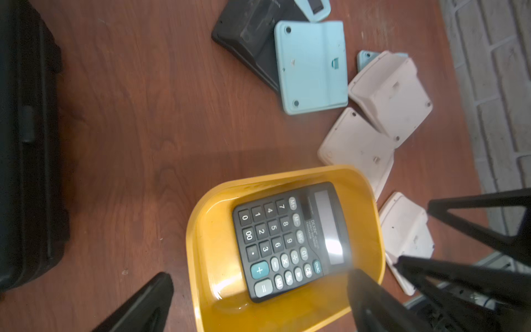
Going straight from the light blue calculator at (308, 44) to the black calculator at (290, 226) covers 24.6 cm.
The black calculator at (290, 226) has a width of 15.1 cm.
